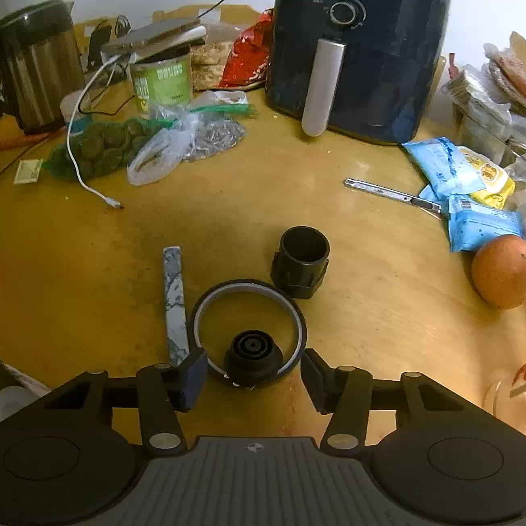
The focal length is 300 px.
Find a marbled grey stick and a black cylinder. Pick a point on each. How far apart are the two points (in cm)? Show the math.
Marbled grey stick: pixel (175, 307), depth ~ 23.4 cm
Black cylinder: pixel (299, 265), depth ~ 21.7 cm
Offset across the image ~ 10.0 cm
Depth offset = 23.4 - 21.7 = 1.7 cm
Distance = sqrt(offset across the image**2 + depth offset**2) = sqrt(10.0**2 + 1.7**2) = 10.1 cm
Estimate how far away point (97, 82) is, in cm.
53.0
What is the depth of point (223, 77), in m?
0.492
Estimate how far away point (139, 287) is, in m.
0.254
